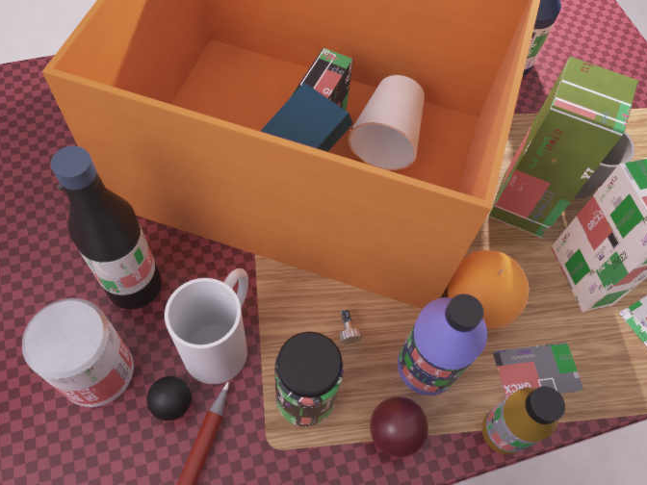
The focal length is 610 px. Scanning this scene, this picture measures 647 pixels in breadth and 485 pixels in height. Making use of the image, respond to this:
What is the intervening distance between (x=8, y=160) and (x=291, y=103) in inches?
14.55

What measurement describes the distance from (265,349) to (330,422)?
0.103 m

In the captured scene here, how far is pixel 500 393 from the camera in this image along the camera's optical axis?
642mm

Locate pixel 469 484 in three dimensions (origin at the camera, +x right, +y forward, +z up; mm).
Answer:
(332, 1392, -552)

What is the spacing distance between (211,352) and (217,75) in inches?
17.02

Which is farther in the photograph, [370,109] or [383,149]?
[383,149]

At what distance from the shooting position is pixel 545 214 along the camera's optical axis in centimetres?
69.7

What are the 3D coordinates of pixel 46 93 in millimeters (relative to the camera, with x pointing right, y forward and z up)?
(-363, 797, 195)

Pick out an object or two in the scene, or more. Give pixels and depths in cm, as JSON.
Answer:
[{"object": "ball", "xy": [168, 398], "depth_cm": 57.8}, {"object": "mug", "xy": [208, 322], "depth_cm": 64.9}, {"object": "bottle", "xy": [106, 232], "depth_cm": 53.1}, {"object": "bolt", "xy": [349, 331], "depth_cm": 64.0}]

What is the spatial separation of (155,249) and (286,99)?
0.270 meters

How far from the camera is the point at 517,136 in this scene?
80.9cm

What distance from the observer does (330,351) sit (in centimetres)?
52.6

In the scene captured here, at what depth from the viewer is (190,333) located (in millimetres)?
638

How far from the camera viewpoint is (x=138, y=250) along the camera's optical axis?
580 mm

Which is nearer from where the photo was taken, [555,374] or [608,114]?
[608,114]

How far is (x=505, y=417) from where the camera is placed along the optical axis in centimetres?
55.6

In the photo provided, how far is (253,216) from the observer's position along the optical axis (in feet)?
2.061
